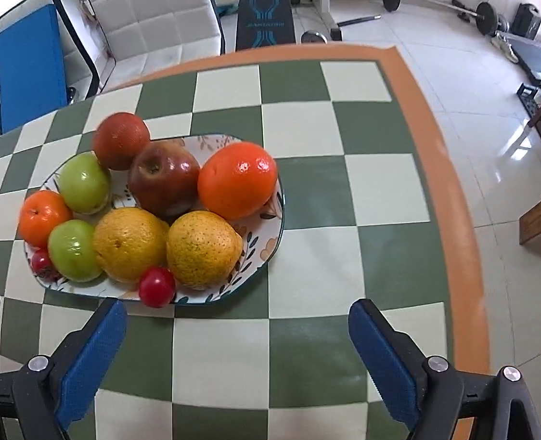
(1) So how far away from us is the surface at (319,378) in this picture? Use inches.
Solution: 8.0 in
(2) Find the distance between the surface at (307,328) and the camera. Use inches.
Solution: 8.6 in
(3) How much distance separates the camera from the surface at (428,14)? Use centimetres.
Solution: 157.3 cm
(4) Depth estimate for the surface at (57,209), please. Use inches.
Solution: 8.8 in
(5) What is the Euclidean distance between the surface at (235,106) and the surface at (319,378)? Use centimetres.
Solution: 28.0 cm
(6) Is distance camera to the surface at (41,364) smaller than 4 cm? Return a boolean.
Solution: false
